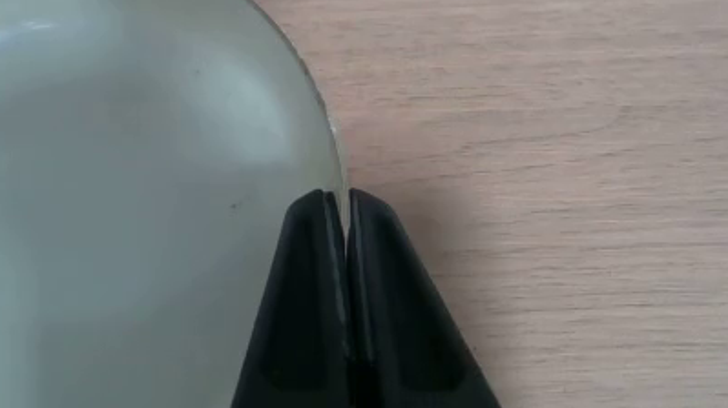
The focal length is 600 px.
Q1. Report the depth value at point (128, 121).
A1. Roughly 6.1 in.

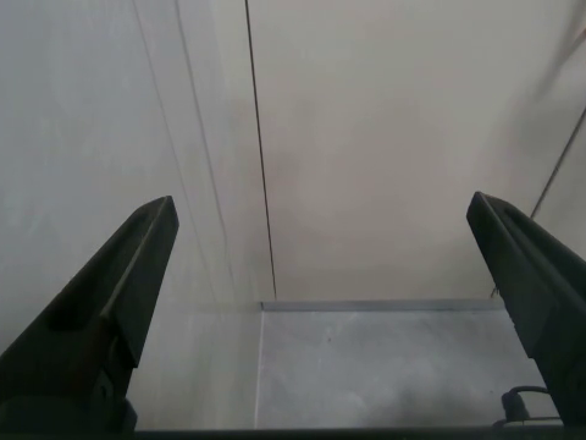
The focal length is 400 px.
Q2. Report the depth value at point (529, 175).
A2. Roughly 20.3 in.

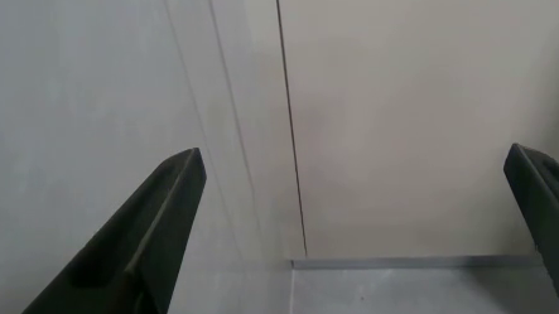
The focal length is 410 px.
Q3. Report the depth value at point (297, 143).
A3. Roughly 20.1 in.

